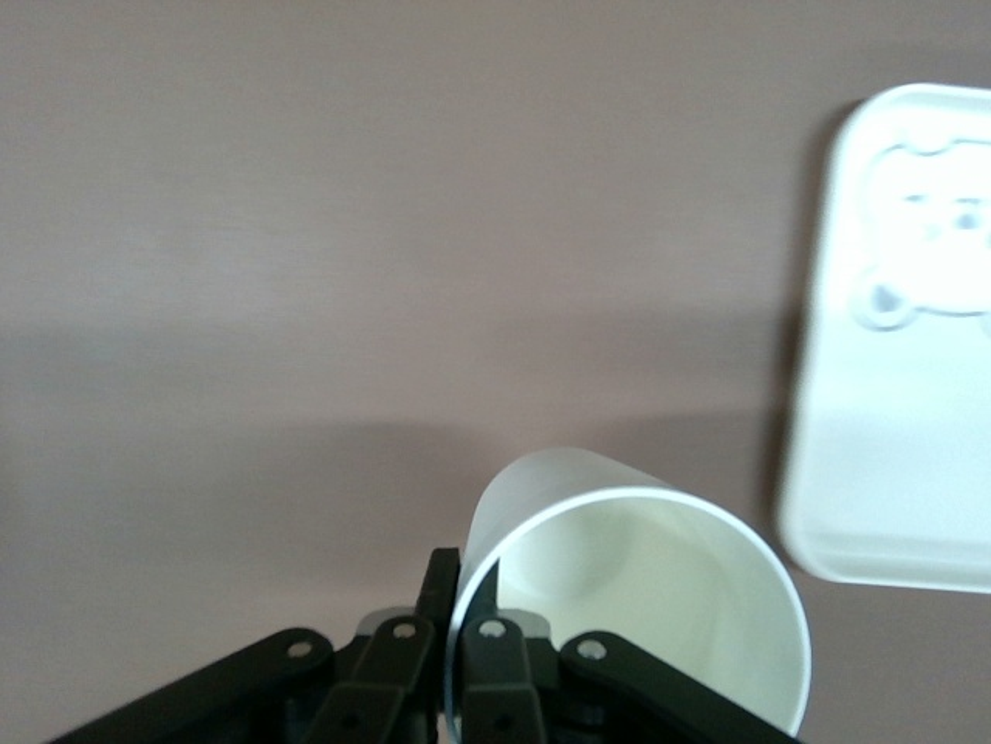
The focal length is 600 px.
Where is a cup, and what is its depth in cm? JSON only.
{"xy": [596, 546], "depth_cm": 20.3}
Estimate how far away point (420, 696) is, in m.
0.104
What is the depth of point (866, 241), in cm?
26.8
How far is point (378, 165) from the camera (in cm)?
26.4
